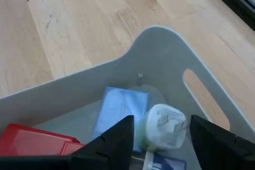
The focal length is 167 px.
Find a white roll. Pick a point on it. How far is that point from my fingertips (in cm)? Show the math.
Where the fingertips would meet: pixel (161, 121), depth: about 10.9 cm
White roll: pixel (165, 125), depth: about 11.0 cm
Ahead = object depth - fingertip depth = 11.0 - 10.9 = 0.1 cm
Right of the fingertips: about 0.3 cm
Down from the fingertips: about 0.3 cm
Straight-line distance = sqrt(ahead^2 + right^2 + down^2) = sqrt(0.1^2 + 0.3^2 + 0.3^2) = 0.4 cm
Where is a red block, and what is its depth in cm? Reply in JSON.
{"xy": [32, 142], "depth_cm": 13.3}
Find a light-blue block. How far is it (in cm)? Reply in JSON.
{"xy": [120, 110], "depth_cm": 15.2}
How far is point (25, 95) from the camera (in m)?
0.127
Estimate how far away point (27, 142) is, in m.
0.132
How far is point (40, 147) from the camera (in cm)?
13.2
